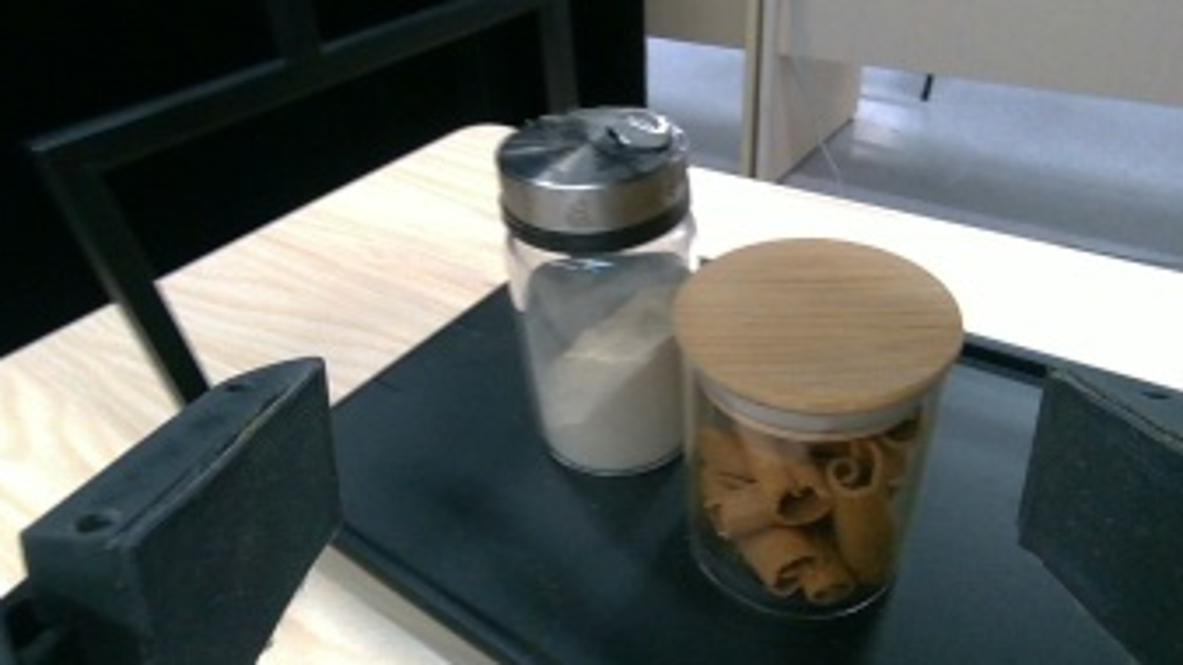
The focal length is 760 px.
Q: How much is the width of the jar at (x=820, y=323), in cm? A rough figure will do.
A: 6 cm
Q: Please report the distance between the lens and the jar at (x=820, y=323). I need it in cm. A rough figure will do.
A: 17 cm
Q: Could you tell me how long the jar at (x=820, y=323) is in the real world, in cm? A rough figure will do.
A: 10 cm
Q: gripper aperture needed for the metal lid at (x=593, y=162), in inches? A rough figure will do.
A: 2 in
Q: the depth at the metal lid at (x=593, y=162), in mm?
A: 200 mm
